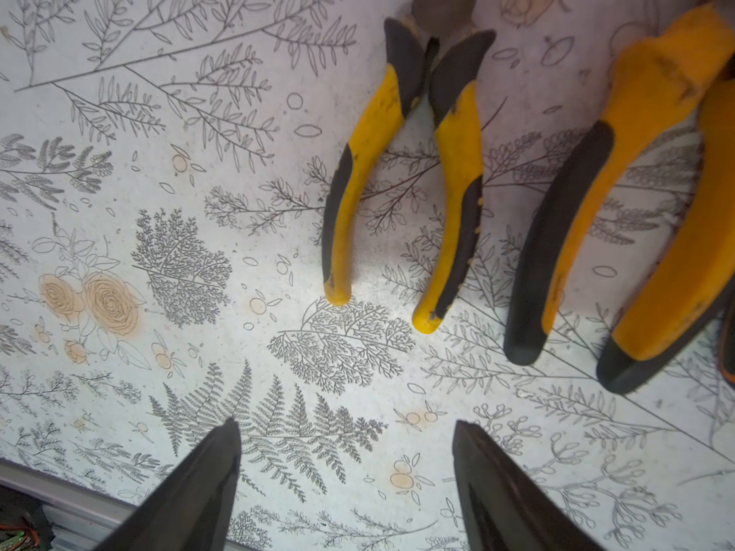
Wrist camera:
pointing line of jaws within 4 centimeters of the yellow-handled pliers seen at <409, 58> no
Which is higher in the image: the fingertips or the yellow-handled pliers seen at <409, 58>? the yellow-handled pliers seen at <409, 58>
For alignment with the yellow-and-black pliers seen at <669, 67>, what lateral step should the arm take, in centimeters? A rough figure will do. right: 8 centimeters
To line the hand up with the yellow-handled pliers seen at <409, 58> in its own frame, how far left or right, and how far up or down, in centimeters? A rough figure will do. right: 2 centimeters / up: 10 centimeters
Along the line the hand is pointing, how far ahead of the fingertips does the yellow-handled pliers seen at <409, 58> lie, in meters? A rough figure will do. 0.05 meters
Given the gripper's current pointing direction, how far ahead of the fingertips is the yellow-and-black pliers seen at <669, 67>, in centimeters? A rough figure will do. 3 centimeters
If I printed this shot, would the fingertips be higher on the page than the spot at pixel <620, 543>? yes
